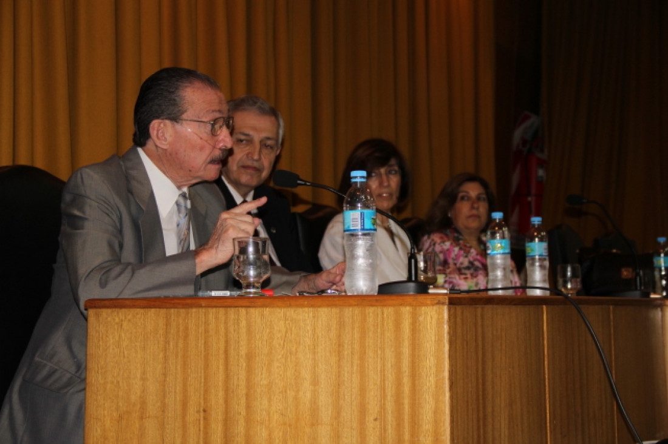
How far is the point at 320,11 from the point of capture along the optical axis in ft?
12.7

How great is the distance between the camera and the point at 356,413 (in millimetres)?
1183

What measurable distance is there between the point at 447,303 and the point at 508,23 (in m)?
4.75

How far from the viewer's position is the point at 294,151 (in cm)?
365

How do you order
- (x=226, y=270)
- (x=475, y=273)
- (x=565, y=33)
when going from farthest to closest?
(x=565, y=33) → (x=475, y=273) → (x=226, y=270)

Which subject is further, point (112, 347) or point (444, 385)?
point (112, 347)

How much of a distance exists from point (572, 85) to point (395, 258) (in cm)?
361

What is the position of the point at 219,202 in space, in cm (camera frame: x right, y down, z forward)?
(-38, -6, 224)

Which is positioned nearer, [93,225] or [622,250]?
[93,225]

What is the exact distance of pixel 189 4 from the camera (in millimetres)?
3107

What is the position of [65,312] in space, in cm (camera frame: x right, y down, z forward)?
(-66, 22, 167)

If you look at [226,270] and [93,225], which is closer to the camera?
[93,225]

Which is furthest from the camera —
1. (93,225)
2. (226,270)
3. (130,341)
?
(226,270)

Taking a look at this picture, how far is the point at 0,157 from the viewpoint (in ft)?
8.06

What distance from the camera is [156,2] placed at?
2936 millimetres

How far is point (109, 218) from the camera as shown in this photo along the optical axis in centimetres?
167

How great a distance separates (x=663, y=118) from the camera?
22.5ft

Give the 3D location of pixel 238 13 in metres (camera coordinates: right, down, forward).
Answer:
(-0.47, -1.03, 3.36)

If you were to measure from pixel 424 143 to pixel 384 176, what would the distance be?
4.04 ft

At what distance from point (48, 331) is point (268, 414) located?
73 centimetres

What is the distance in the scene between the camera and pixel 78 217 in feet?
5.41

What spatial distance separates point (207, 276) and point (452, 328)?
1073mm

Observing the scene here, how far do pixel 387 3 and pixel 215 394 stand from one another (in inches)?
138
